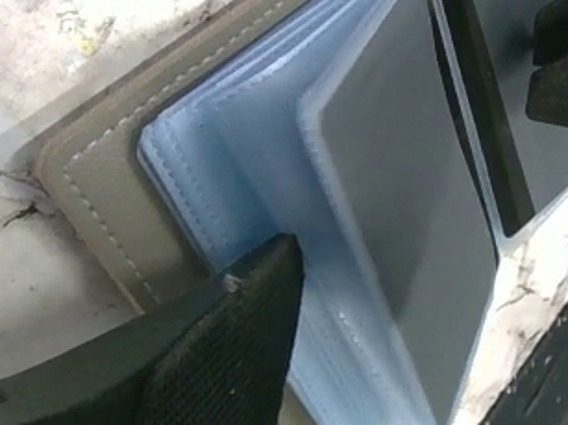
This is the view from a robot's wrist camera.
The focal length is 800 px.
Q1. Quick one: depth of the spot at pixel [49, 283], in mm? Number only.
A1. 146

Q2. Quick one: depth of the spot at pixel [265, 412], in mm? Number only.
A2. 127

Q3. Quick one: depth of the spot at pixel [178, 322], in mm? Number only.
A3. 105

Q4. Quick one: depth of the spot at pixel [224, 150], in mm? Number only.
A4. 150

